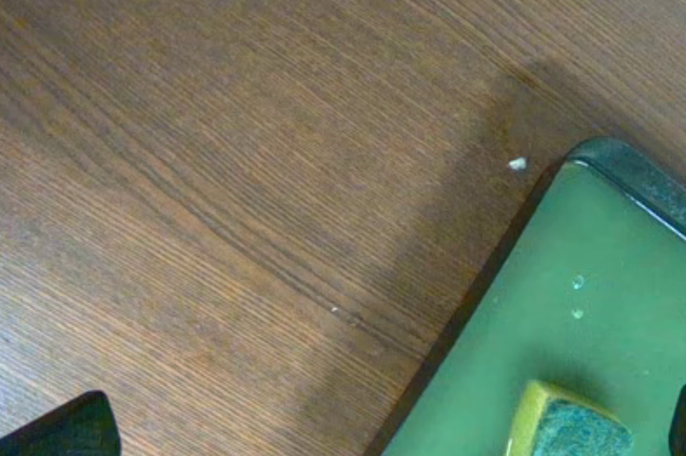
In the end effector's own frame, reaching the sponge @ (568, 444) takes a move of 9 cm to the right, 16 cm down and 14 cm forward.
